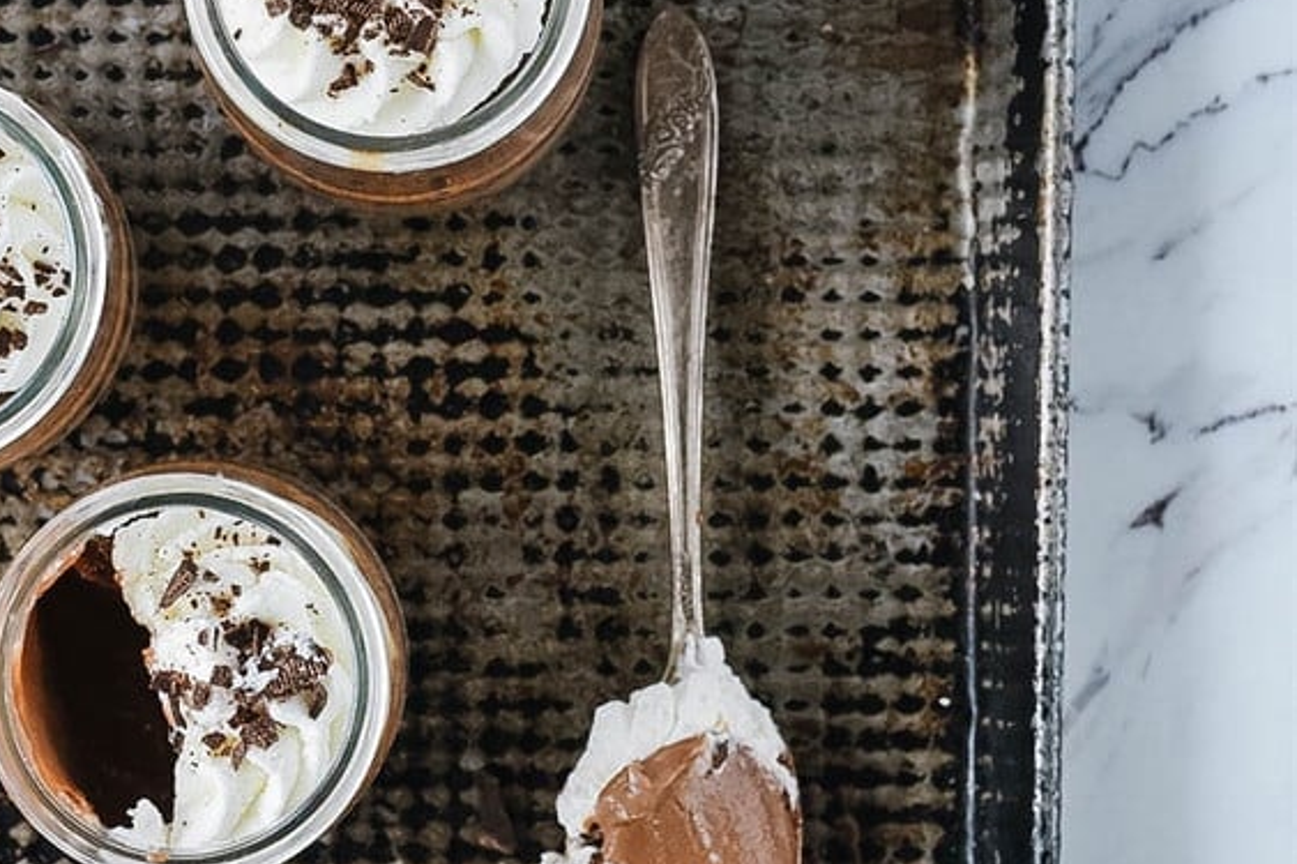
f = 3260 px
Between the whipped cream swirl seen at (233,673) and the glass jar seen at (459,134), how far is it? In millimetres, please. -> 97 mm
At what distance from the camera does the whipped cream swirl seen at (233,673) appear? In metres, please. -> 0.541 m
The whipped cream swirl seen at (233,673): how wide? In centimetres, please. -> 3.4 cm
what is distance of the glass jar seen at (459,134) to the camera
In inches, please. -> 21.4 in
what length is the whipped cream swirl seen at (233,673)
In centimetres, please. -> 5.5 cm
